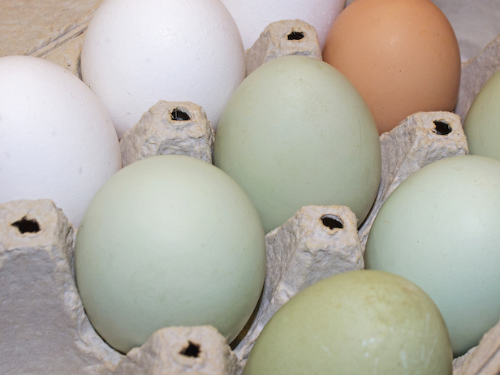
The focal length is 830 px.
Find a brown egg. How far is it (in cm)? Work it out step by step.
Location: (397, 54)
Endpoints: (351, 4), (446, 109)
Size in the image = √((446 - 351)² + (109 - 4)²) = 142 px
Actual size ≈ 4.2 cm
Distance = focal length · actual size / size in the image = 830 · 4.2 / 142 = 24.5 cm
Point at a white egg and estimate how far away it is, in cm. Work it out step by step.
Location: (161, 49)
Endpoints: (81, 58), (239, 41)
Size in the image = √((239 - 81)² + (58 - 41)²) = 159 px
Actual size ≈ 4.3 cm
Distance = focal length · actual size / size in the image = 830 · 4.3 / 159 = 22.4 cm
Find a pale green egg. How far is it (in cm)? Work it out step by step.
Location: (169, 251)
Endpoints: (79, 293), (256, 212)
Size in the image = √((256 - 79)² + (293 - 212)²) = 195 px
Actual size ≈ 4.4 cm
Distance = focal length · actual size / size in the image = 830 · 4.4 / 195 = 18.7 cm
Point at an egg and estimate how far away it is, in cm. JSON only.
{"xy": [463, 239], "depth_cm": 19.6}
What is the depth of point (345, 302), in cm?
18.0
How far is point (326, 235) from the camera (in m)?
0.205
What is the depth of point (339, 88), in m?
0.218
